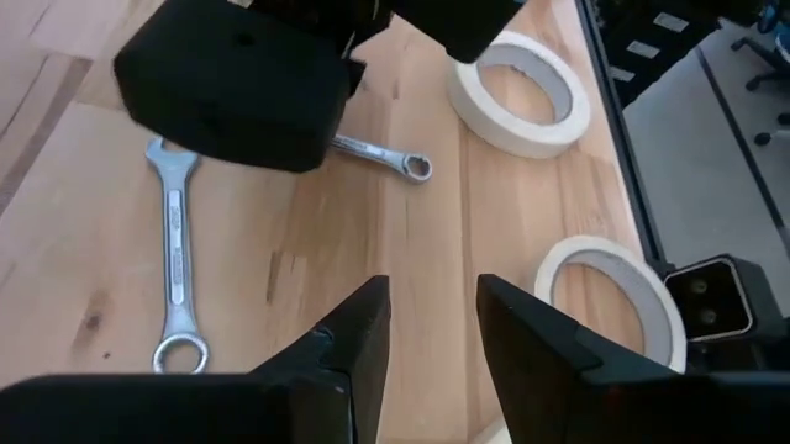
**Question:** For a person standing where the camera is and facing the same way, which hand, right or left, is nearer to the tape roll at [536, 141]?
**Answer:** Right.

**Question:** If the image centre were the origin and the x-axis pointed right, would the tape roll's x value be negative or positive?
**Answer:** Positive.

